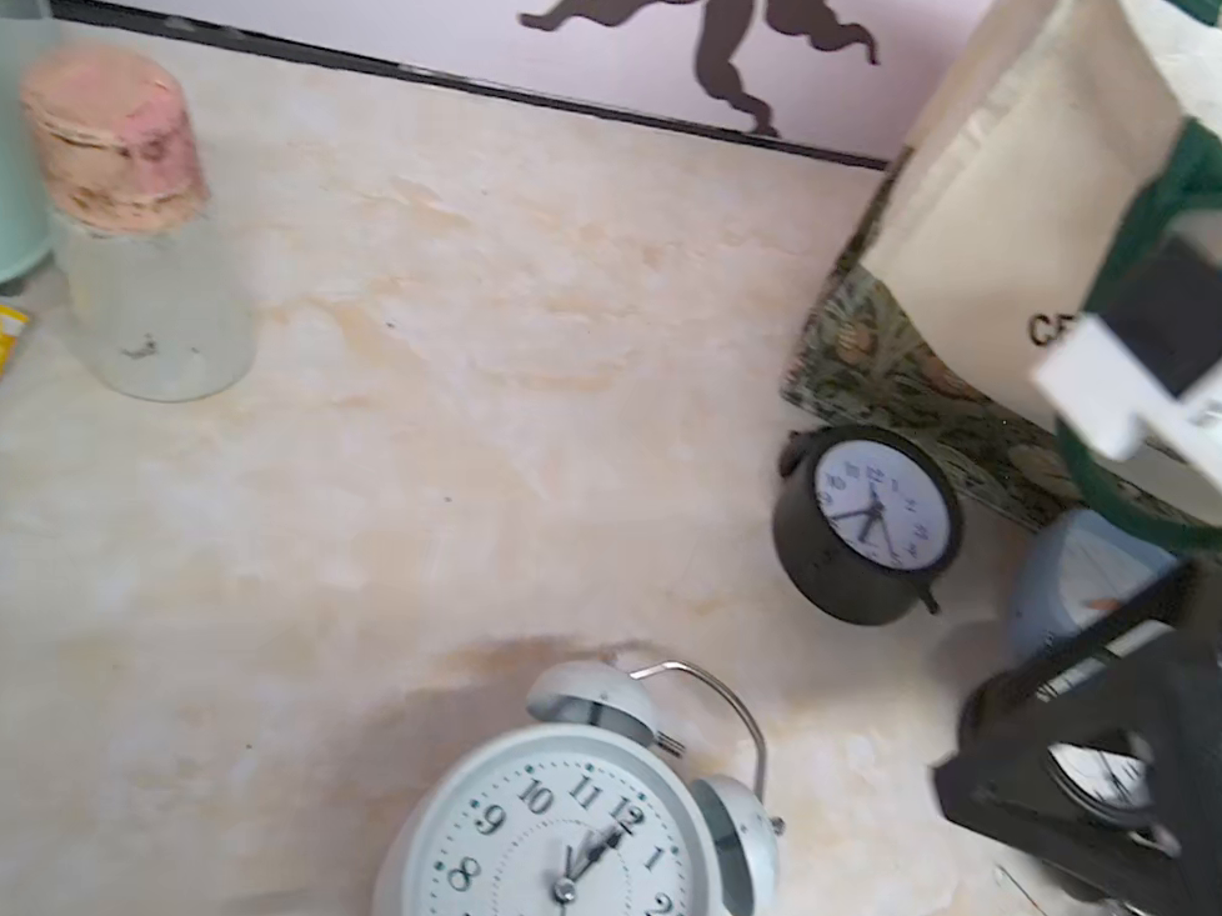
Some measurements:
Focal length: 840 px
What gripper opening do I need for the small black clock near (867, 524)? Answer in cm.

Something like 9.3 centimetres.

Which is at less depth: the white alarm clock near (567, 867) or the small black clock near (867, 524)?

The closer one is the white alarm clock.

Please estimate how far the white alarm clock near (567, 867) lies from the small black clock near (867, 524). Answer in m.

Straight line: 0.210 metres.

